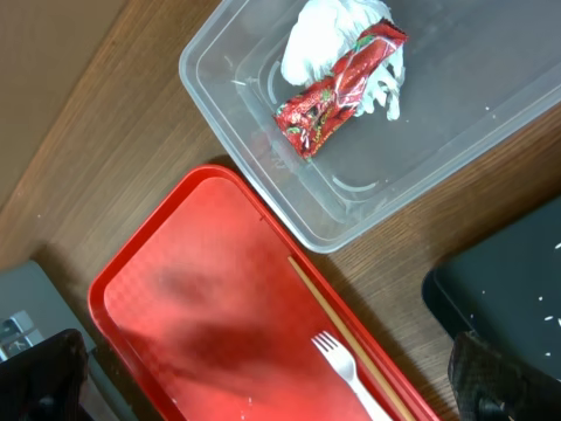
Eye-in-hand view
[INFO] end effector centering move for the white fork located at x=337, y=354 (centimeters): 6.8 right, then 21.9 down
[INFO] end effector tip to the red tray located at x=209, y=316 distance (centimeters): 36.3
[INFO] camera-to-white fork located at x=337, y=354 distance (centimeters): 38.0
